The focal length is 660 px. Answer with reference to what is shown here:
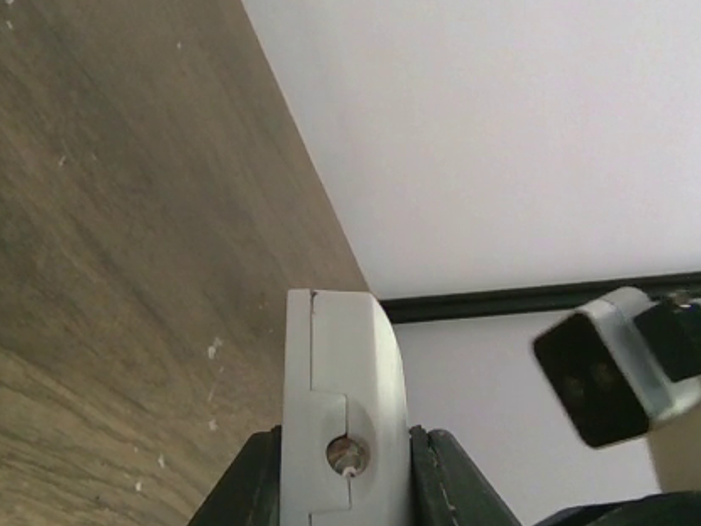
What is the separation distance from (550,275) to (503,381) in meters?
0.165

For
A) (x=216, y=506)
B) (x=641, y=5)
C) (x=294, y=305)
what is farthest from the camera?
(x=641, y=5)

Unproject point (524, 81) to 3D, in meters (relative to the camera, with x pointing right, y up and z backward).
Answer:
(0.172, 0.179, -0.643)

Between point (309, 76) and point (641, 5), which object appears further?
point (309, 76)

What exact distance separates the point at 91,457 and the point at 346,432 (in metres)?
0.239

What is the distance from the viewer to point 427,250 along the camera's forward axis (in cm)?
89.2

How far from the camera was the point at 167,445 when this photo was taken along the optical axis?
348 millimetres

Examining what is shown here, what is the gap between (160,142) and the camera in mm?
374

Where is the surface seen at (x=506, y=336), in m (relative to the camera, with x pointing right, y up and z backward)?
(0.226, -0.105, -0.966)

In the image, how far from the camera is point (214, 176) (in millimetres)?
442

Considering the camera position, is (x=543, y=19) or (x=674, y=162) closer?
(x=543, y=19)

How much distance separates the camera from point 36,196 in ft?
0.869

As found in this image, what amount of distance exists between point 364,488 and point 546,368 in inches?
6.29

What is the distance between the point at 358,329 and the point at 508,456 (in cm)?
84.0

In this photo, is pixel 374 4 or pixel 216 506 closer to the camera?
pixel 216 506

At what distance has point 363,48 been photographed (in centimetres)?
61.0

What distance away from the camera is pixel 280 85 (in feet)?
2.124

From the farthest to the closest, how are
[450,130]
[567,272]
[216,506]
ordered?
1. [567,272]
2. [450,130]
3. [216,506]

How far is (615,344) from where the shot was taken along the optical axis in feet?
0.653

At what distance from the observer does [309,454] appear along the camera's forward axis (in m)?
0.081

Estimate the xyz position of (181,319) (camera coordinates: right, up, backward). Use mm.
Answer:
(-96, -32, -376)

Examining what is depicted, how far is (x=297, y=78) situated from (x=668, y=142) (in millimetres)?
408

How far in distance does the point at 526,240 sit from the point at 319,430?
826mm
